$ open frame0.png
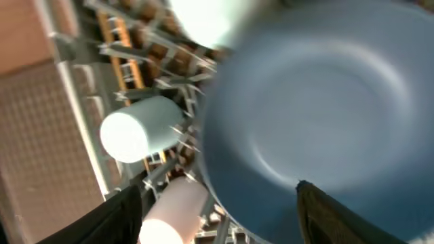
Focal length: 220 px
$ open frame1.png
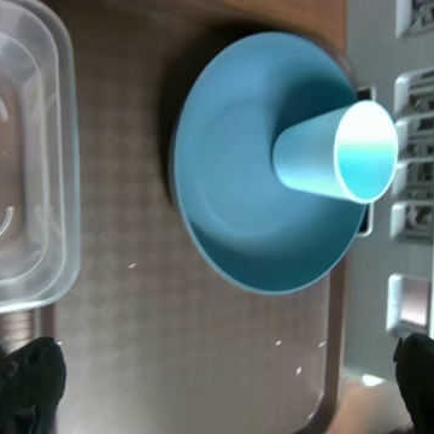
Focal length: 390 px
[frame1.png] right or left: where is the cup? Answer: Right
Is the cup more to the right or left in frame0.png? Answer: Left
